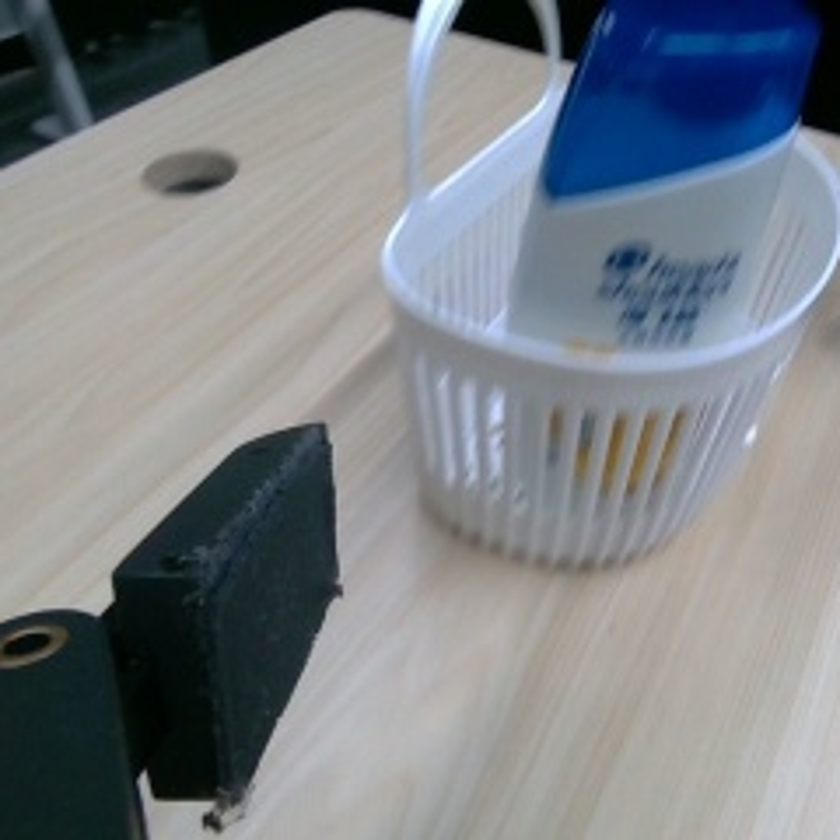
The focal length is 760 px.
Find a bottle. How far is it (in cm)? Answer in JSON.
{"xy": [656, 229], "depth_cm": 16.7}
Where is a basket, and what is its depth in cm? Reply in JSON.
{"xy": [614, 474], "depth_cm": 21.7}
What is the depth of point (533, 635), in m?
0.24
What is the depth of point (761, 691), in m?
0.23
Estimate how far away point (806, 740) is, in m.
0.22
